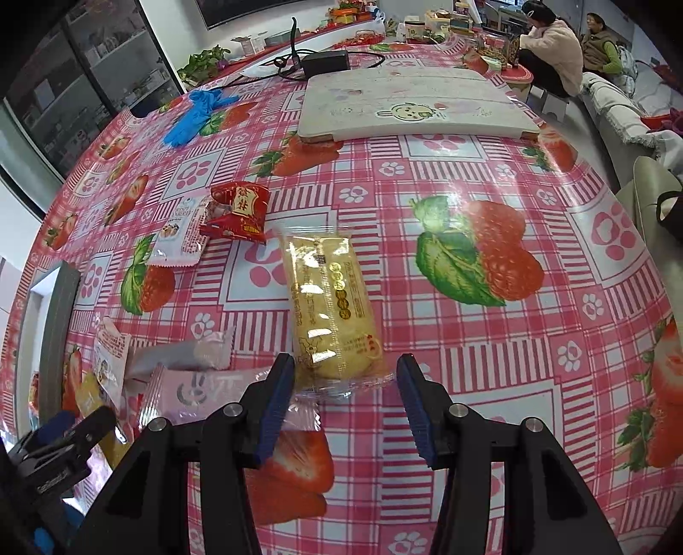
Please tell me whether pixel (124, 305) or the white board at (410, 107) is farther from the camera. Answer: The white board at (410, 107) is the more distant one.
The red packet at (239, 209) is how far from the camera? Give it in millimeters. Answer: Roughly 148 millimeters.
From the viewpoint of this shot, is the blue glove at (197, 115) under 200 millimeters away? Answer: No.
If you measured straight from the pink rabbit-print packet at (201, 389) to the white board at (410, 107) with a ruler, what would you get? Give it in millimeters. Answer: Estimated: 279 millimeters.
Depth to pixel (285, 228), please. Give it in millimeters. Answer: Its depth is about 169 millimeters.
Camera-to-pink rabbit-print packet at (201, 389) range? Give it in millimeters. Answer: Somewhere near 110 millimeters.
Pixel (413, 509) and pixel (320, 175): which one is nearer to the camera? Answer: Pixel (413, 509), by the look of it.
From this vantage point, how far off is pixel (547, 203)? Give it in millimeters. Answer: I'd estimate 150 millimeters.
